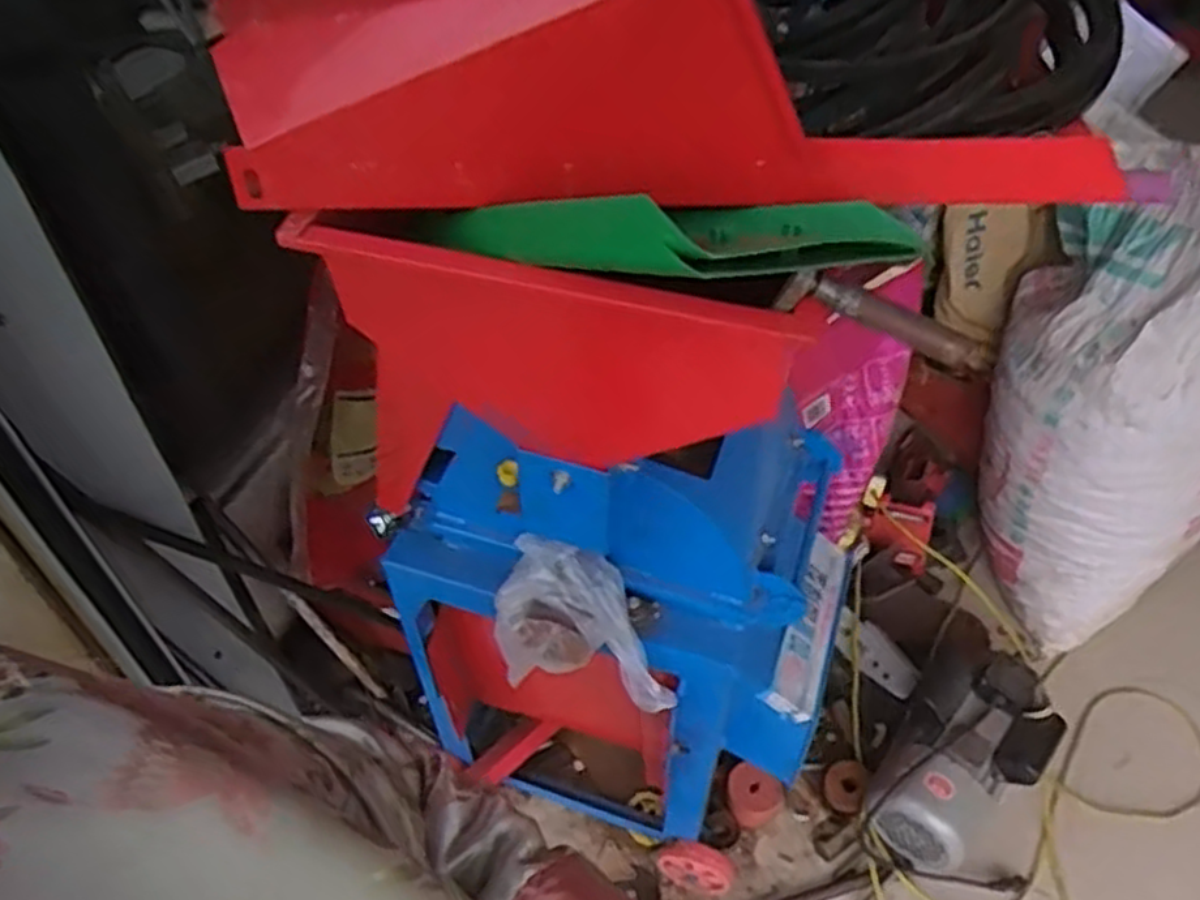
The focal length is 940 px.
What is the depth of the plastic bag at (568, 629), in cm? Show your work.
Edge pixels: (517, 538), (672, 708)
True span ≈ 23.5 cm
Apparent span = √((672 − 517)² + (708 − 538)²) = 230 px
Depth = focal length × true span ÷ apparent span = 940 × 23.5 ÷ 230 = 96.0 cm
